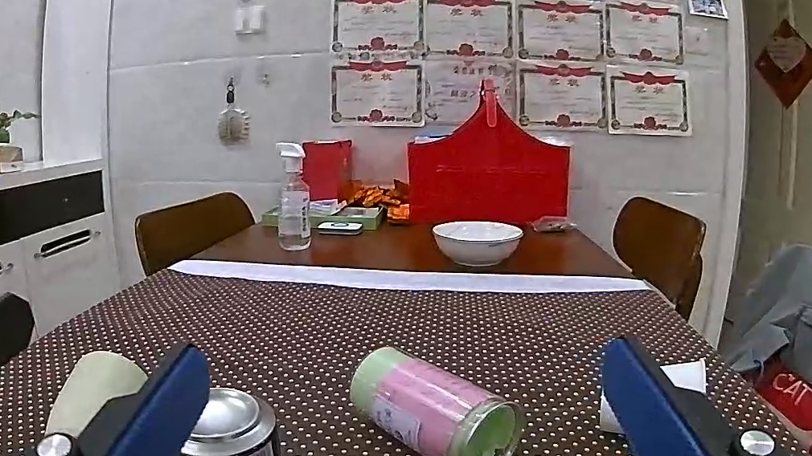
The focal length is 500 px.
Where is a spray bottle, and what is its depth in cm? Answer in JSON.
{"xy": [295, 209], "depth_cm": 101.3}
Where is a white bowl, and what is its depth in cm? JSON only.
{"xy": [477, 243], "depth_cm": 87.1}
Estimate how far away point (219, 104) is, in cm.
149.8
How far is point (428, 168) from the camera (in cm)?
127.9
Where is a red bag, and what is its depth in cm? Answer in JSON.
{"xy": [488, 181], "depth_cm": 125.3}
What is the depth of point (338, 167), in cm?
139.1
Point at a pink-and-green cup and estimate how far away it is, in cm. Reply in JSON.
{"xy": [440, 414], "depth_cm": 33.2}
